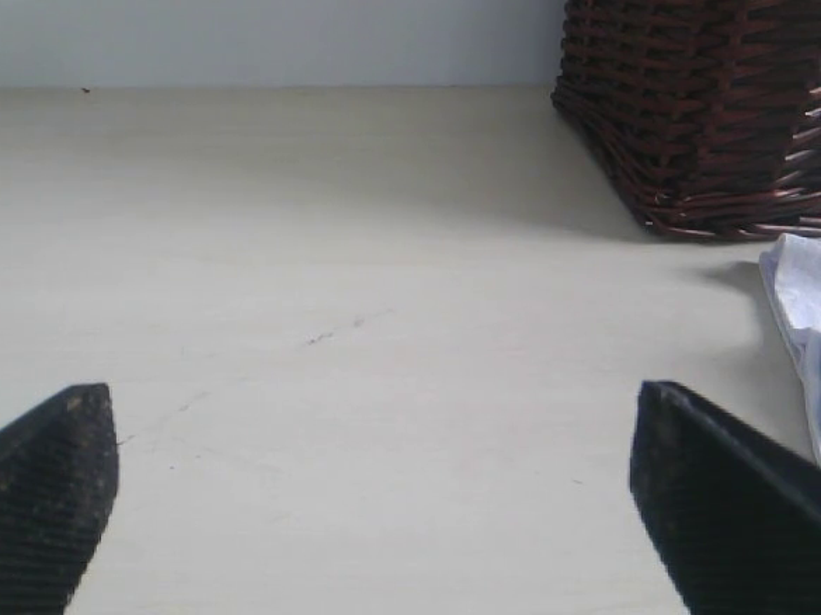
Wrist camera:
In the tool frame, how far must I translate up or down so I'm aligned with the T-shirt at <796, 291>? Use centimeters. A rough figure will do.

down: 10 cm

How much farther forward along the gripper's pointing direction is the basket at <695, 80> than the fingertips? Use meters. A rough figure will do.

0.31 m

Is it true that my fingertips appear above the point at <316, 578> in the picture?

yes

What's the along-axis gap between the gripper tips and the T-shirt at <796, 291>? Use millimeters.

274 mm

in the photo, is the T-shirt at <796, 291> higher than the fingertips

yes

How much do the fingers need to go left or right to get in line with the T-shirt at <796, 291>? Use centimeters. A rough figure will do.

right: 25 cm

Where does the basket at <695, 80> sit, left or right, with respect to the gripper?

right

